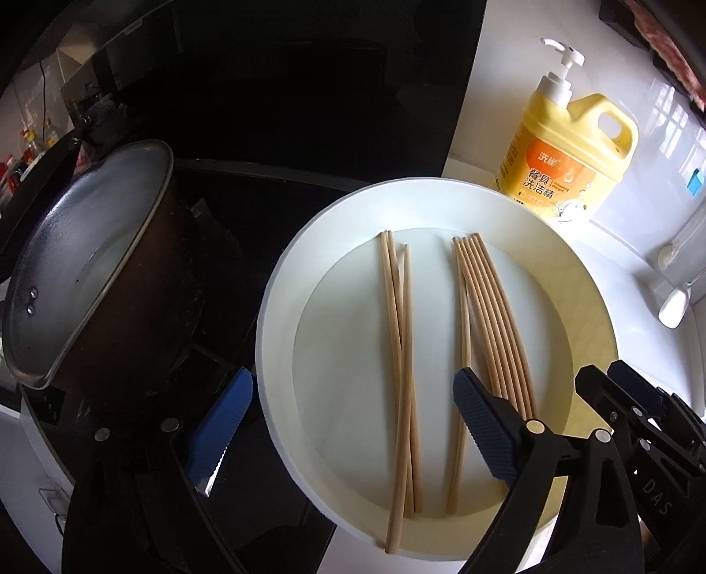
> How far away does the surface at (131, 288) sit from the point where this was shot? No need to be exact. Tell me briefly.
4 in or so.
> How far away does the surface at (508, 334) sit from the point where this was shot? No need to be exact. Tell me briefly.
8 in or so.
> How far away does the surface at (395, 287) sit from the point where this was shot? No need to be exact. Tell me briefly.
9 in or so.
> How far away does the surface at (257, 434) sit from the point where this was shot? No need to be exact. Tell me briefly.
7 in or so.
